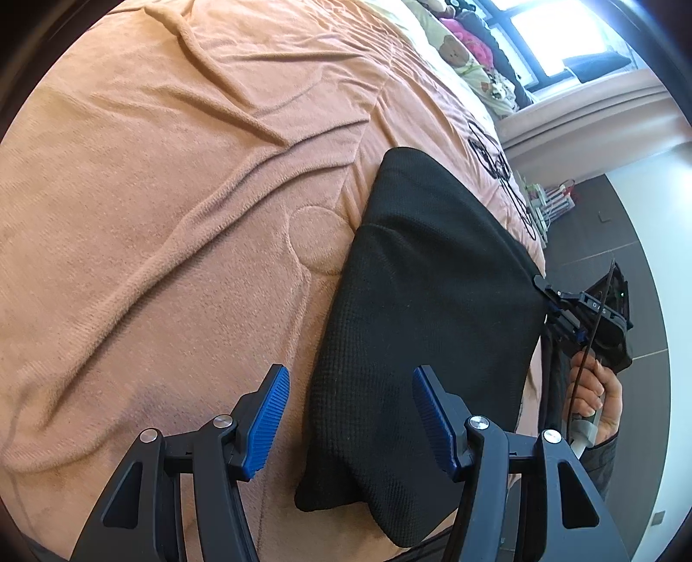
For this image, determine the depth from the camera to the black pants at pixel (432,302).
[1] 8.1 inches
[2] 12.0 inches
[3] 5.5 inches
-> 1
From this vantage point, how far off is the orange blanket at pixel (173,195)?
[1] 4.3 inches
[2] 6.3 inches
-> 1
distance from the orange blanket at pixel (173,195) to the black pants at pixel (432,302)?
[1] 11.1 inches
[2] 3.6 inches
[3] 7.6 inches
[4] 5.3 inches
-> 3
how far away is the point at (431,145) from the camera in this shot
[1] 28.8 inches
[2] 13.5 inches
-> 2
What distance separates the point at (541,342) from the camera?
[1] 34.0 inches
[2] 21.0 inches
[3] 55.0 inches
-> 2
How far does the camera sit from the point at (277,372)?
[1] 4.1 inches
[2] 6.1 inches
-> 1
